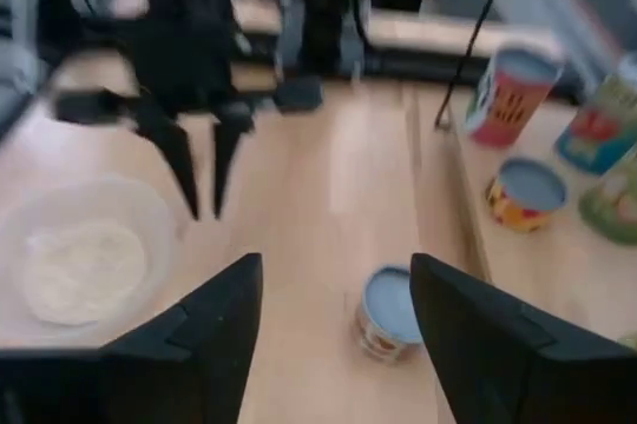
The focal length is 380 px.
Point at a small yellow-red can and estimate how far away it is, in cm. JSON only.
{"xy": [526, 193], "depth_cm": 33.6}
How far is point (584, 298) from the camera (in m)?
0.311
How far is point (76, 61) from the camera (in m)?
0.535
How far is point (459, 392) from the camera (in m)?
0.081
